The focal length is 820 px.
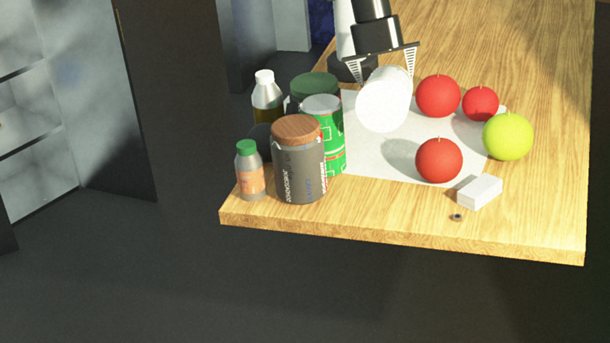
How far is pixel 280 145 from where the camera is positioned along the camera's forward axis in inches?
47.89

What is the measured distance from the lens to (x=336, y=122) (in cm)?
127.3

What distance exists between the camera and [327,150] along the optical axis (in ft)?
4.234

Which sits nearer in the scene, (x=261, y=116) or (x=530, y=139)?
(x=530, y=139)

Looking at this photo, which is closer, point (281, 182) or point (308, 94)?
point (281, 182)

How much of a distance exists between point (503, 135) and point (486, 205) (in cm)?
12.5

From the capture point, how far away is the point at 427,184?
1.283m

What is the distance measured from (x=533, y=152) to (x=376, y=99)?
1.019 feet

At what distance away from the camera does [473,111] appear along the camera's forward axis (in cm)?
140.3

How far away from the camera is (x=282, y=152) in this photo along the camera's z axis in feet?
3.989

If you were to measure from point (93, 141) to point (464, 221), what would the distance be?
1708mm

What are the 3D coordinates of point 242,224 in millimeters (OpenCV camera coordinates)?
(-97, 82, 1276)

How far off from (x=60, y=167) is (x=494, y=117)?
1877mm

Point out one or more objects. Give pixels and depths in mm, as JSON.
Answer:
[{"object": "block", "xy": [479, 192], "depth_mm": 1212}, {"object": "bottle", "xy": [384, 99], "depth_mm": 1192}, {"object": "jar", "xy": [298, 159], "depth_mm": 1216}]

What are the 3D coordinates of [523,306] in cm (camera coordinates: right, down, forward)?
(55.9, 34.5, 210.8)

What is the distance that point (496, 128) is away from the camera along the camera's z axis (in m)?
1.282

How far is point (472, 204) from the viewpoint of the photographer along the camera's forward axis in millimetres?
1208
